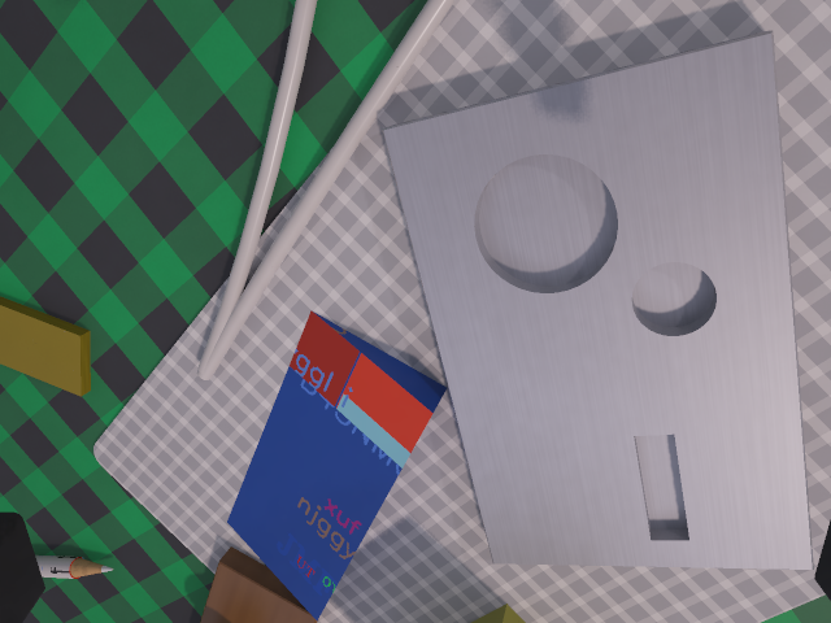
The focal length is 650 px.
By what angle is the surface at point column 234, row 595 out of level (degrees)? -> ~0 deg
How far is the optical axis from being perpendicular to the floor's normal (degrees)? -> ~62 deg
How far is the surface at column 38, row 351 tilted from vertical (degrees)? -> ~90 deg
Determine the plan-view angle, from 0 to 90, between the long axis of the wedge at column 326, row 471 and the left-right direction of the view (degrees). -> ~66 deg
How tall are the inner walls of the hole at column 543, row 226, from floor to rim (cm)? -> ~0.6 cm
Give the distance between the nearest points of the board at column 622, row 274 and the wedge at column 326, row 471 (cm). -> ~0.4 cm
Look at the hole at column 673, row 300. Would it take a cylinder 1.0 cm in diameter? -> yes
